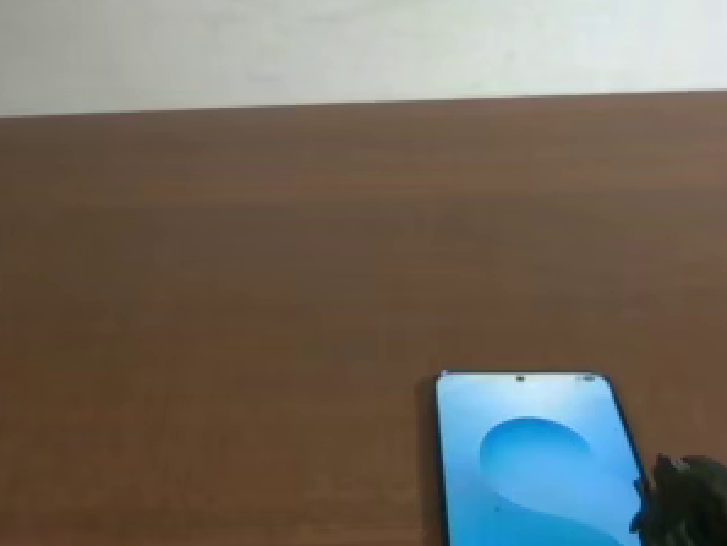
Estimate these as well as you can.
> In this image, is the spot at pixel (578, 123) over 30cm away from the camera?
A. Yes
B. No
A
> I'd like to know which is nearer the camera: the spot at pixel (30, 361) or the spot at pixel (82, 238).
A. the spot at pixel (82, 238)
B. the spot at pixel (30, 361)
B
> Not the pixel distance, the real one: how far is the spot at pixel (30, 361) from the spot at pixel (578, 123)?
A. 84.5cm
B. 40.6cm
B
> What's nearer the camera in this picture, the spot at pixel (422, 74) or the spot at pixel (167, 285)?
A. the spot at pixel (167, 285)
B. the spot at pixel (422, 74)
A
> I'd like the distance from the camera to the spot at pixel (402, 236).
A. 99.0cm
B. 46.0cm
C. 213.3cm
B
